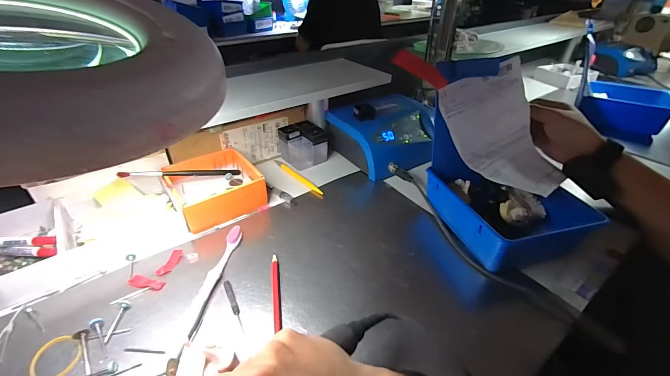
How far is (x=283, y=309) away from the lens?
342 millimetres

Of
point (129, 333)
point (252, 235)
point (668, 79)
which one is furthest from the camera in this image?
point (668, 79)

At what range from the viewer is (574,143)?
0.494m

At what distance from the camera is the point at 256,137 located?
0.568m

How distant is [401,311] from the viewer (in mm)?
342

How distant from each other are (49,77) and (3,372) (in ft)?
1.032

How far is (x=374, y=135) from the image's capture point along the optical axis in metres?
0.546

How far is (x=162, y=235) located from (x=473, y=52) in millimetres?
759

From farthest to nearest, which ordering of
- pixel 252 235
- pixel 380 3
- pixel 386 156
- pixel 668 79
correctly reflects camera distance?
1. pixel 380 3
2. pixel 668 79
3. pixel 386 156
4. pixel 252 235

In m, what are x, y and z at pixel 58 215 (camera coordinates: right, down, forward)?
(-0.363, 0.036, 0.415)

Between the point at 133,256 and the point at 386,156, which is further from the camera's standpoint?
the point at 386,156

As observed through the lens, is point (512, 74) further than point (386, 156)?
No

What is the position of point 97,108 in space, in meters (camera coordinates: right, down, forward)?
(-0.114, -0.038, 0.151)

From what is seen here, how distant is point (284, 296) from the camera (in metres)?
0.356

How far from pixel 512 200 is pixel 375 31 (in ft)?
4.983

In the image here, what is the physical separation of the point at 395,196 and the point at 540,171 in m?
0.210

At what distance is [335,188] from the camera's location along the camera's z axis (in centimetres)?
53.2

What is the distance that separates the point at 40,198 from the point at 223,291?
315 mm

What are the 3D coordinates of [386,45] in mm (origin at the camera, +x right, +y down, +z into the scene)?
(133, -369, 817)

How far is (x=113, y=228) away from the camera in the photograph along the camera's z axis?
16.89 inches

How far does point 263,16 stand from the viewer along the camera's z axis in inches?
70.10

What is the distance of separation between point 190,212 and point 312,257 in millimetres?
176

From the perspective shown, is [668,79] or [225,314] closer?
[225,314]
